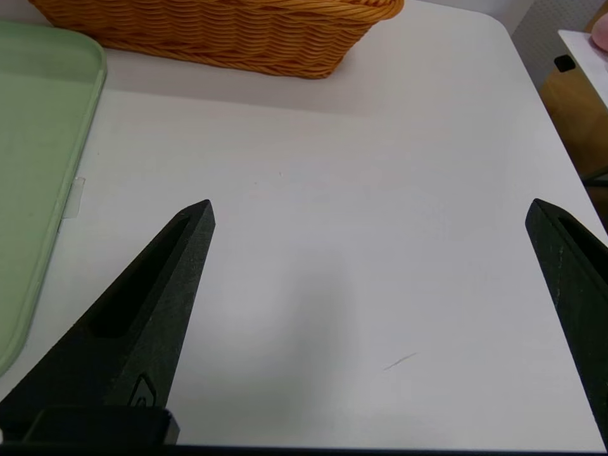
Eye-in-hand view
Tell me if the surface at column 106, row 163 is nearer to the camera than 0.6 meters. yes
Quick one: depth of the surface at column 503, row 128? Approximately 0.376 meters.
